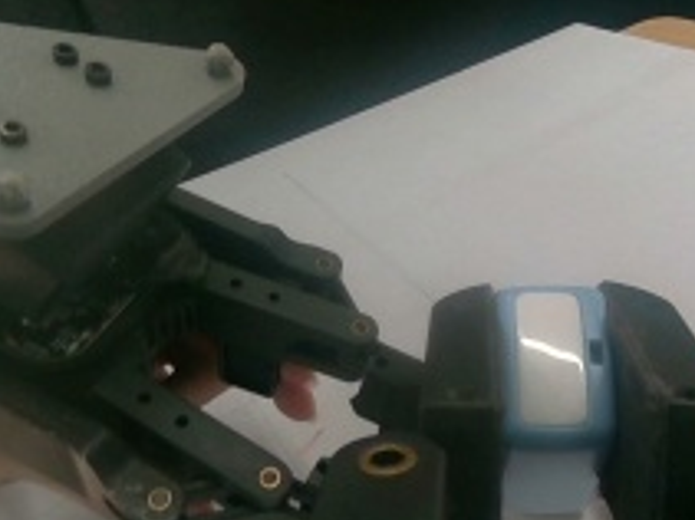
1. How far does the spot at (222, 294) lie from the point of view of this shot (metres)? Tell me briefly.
About 0.186 m.
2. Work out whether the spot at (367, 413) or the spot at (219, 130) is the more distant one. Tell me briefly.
That would be the spot at (219, 130).
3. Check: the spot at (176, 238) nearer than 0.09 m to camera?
No.
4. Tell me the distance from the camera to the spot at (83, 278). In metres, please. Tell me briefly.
Somewhere near 0.167 m.
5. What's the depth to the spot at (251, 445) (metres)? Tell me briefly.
The spot at (251, 445) sits about 0.161 m away.
